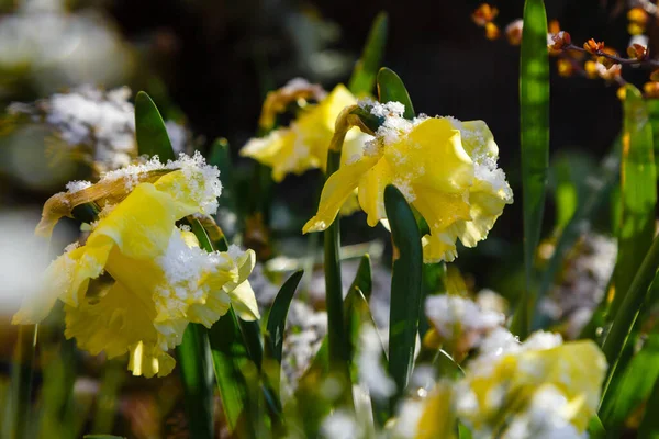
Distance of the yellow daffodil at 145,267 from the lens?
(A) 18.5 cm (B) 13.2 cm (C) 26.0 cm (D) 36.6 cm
D

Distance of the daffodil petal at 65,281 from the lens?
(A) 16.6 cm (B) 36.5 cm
B

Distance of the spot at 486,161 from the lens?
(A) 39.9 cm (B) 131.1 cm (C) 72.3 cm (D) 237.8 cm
A

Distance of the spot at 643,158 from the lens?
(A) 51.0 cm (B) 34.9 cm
A

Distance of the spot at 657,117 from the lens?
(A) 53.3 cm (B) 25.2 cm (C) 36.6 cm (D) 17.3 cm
A

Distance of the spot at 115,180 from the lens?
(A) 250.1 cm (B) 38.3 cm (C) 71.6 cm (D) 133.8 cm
B

